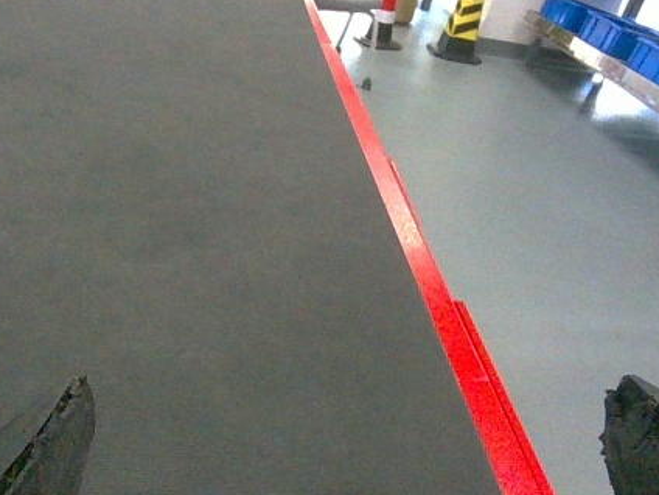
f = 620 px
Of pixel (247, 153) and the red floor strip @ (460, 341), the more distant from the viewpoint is pixel (247, 153).
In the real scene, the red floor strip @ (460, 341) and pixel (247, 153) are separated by 13.5 inches, point to point.
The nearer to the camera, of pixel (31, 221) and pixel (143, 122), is pixel (31, 221).
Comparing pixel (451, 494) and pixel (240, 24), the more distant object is pixel (240, 24).
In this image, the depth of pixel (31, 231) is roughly 19.8 inches.
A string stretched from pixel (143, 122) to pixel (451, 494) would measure 21.5 inches.
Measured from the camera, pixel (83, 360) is 15.6 inches away.
